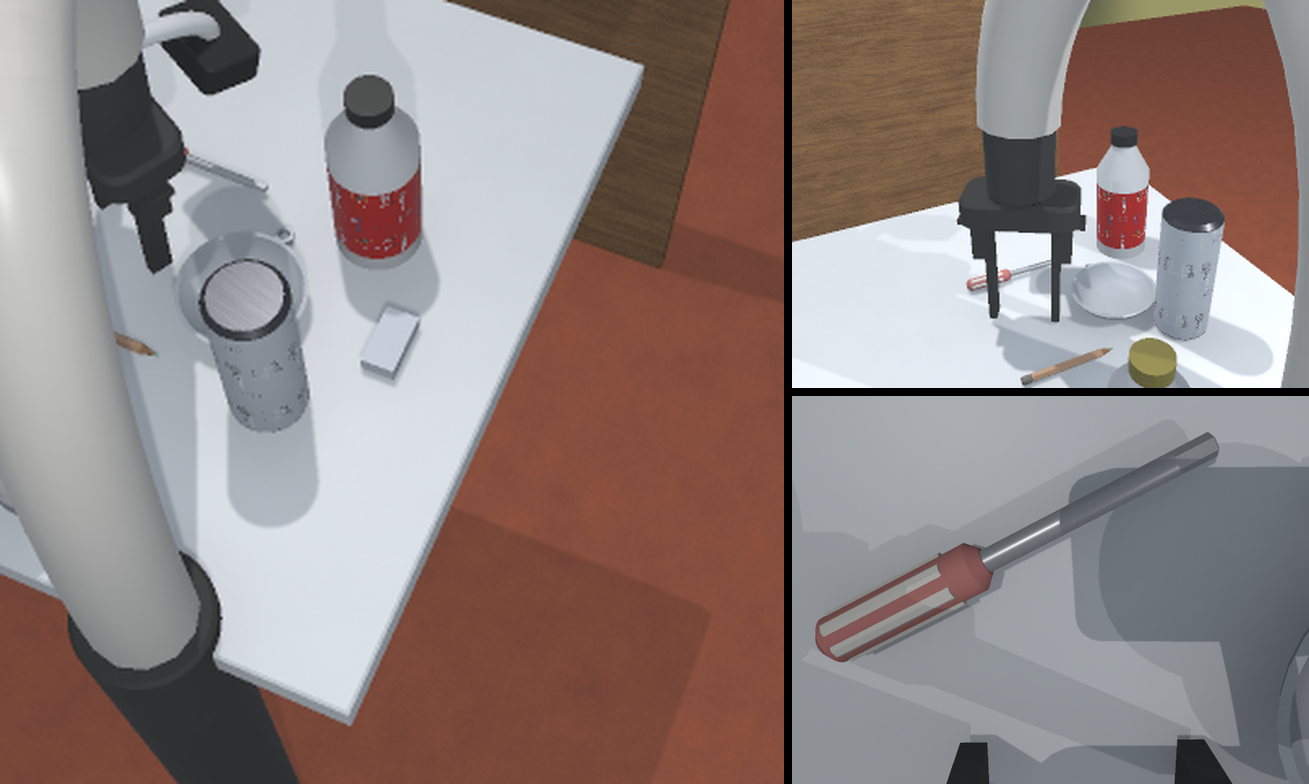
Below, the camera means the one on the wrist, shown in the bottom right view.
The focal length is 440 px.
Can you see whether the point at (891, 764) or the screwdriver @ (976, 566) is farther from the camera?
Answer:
That's the point at (891, 764).
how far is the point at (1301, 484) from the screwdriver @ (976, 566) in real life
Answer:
Just about 3.4 inches.
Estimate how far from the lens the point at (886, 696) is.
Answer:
About 5.2 inches.
